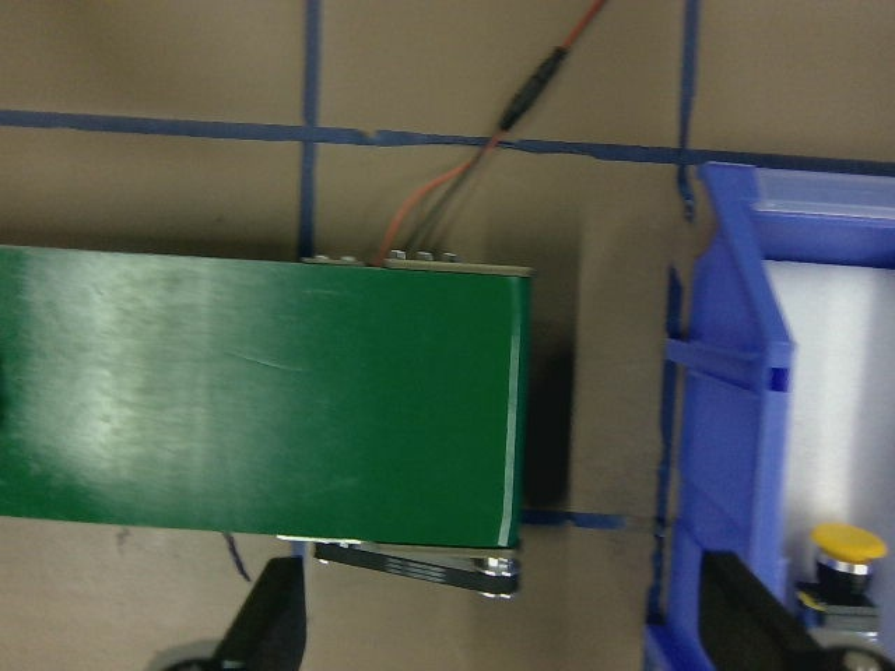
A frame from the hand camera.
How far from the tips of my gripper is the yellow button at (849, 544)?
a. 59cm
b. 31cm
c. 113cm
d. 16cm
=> b.
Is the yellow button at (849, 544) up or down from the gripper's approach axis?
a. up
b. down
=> b.
